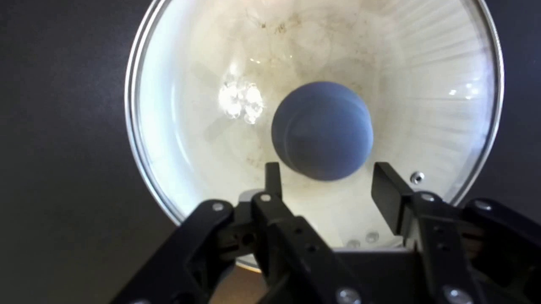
how about point x=192, y=225, is it farther than 0.26 meters from the camera
=> nope
I'd like the distance from the camera to point x=269, y=55.
=> approximately 0.272 meters
Tell me the distance between the camera and point x=311, y=74.
=> approximately 0.276 meters
Depth reading at point x=224, y=218?
=> approximately 0.111 meters
